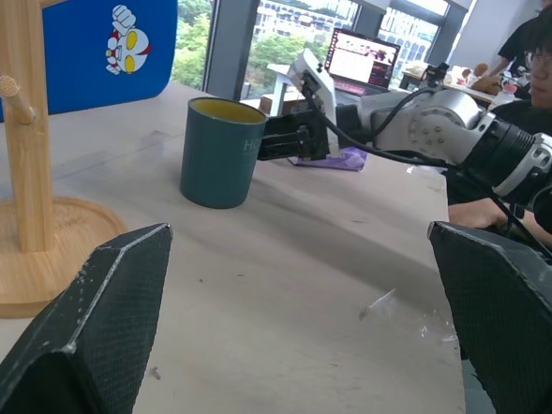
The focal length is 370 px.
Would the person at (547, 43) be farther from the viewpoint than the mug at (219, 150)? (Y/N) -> Y
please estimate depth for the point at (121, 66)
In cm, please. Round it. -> About 52 centimeters
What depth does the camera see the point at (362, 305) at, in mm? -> About 290 millimeters
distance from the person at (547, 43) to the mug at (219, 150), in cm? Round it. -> About 87 centimeters
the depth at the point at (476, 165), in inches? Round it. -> About 13 inches
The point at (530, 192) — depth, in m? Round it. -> About 0.33 meters
